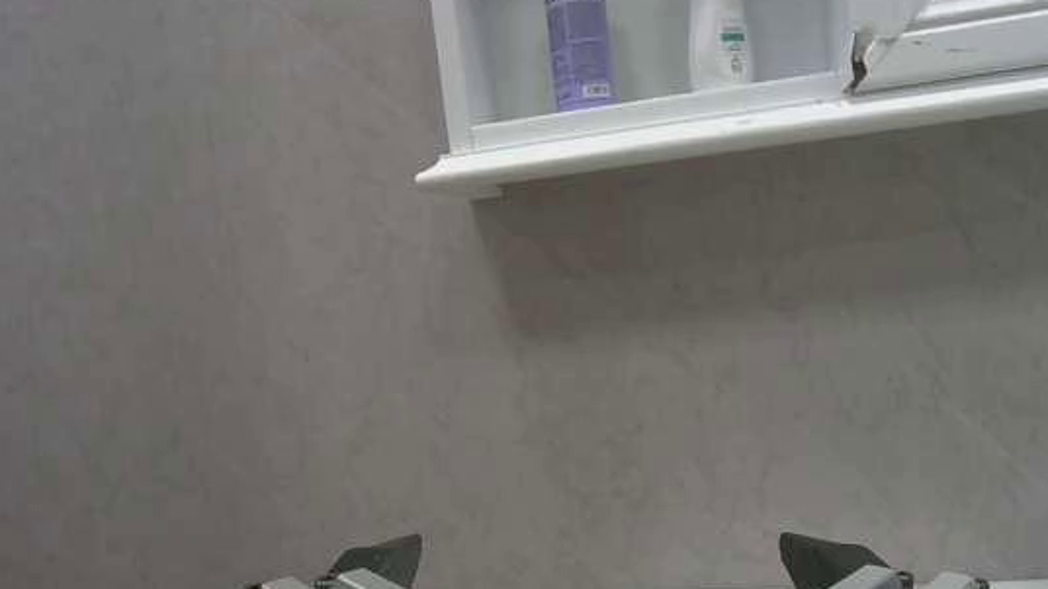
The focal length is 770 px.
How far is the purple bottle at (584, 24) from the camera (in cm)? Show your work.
Actual size ~ 4.2 cm
Opposite edges: (551, 28), (607, 22)
Size in pixels = sqrt((607 - 551)**2 + (28 - 22)**2) = 56 px
Distance from the camera = focal length * actual size / size in pixels = 770 * 4.2 / 56 = 57.8 cm
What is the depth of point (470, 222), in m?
0.632
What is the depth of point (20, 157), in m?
0.689
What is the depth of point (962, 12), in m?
0.451
